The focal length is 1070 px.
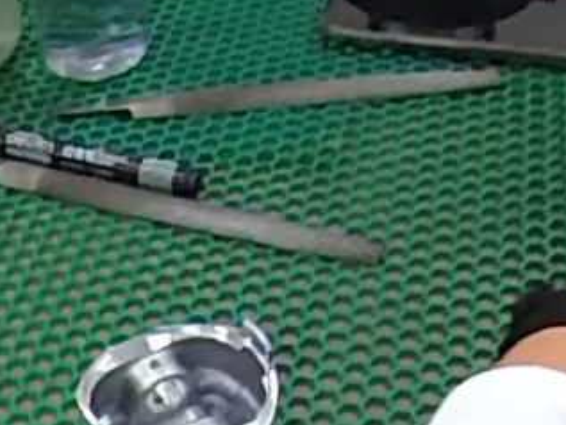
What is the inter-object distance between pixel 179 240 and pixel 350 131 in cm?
12.3

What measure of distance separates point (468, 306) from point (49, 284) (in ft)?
0.633

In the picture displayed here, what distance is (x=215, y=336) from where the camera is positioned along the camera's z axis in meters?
0.417

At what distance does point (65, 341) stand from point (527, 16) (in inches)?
17.39

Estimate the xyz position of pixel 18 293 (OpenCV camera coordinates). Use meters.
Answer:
(-0.125, 0.038, 0.495)

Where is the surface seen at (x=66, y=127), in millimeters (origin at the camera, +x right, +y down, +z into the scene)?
(-120, -47, 590)

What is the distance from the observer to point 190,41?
0.657 m

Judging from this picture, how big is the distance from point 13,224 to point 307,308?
0.514 feet

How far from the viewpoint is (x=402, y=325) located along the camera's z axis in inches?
19.02

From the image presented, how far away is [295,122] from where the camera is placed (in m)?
0.595

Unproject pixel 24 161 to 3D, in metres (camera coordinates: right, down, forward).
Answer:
(-0.136, -0.027, 0.557)

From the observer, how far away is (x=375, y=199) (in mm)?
549

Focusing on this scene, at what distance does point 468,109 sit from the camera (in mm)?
605

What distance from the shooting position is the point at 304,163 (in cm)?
57.3

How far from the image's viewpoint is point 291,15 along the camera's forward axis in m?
0.676

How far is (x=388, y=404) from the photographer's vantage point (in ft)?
1.476
